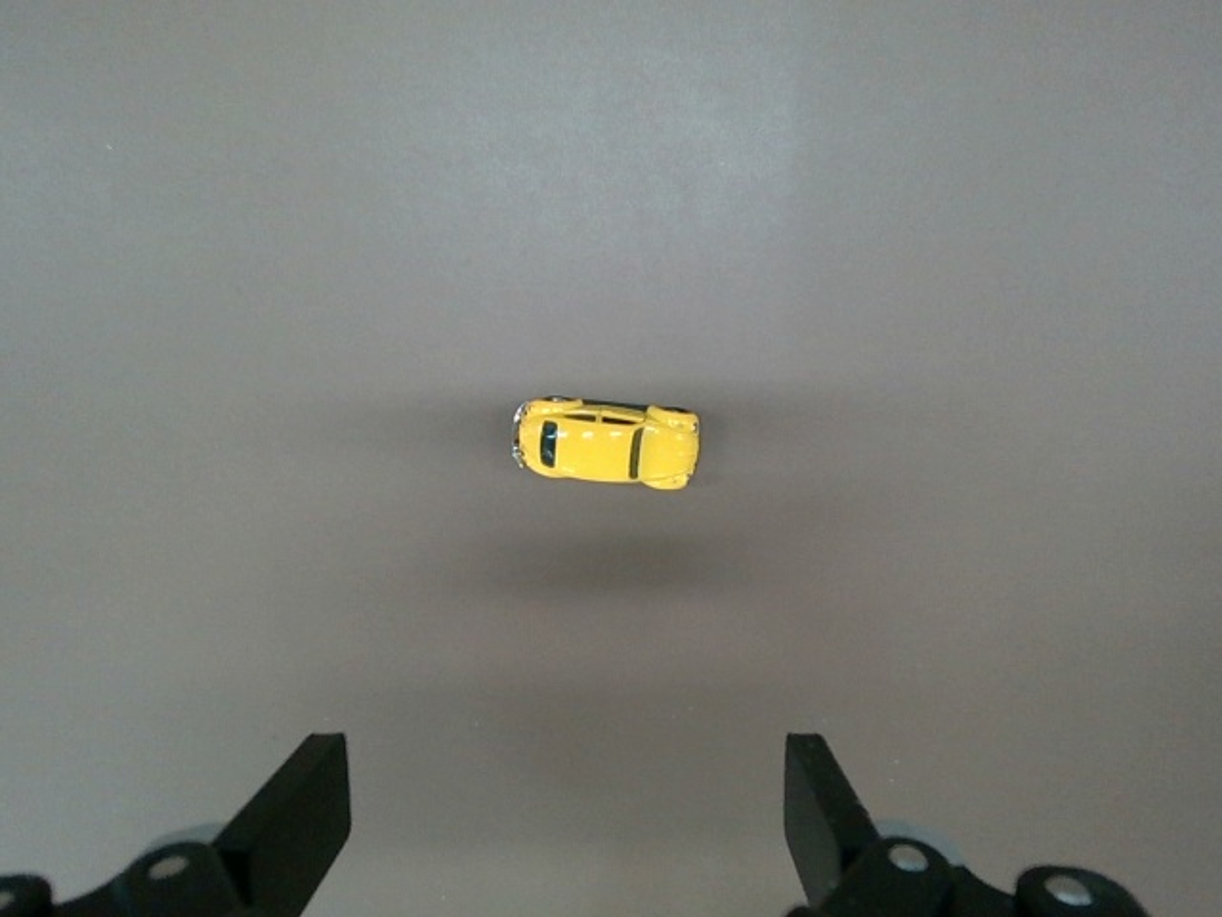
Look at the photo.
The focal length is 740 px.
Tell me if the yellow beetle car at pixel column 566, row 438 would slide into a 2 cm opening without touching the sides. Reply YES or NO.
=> NO
